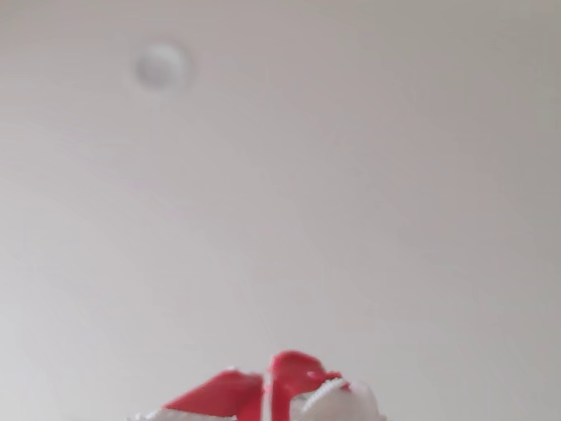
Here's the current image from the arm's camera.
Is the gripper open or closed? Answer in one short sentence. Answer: The gripper looks closed.
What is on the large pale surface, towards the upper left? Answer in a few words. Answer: a small round white fitting
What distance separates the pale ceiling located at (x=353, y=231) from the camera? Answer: 4.8 ft.
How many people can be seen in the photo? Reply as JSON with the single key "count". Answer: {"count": 0}
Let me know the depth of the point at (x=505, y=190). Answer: 5.0 ft.
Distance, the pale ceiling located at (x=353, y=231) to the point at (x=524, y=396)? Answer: 1.6 ft.
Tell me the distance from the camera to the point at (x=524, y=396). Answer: 4.7 ft.
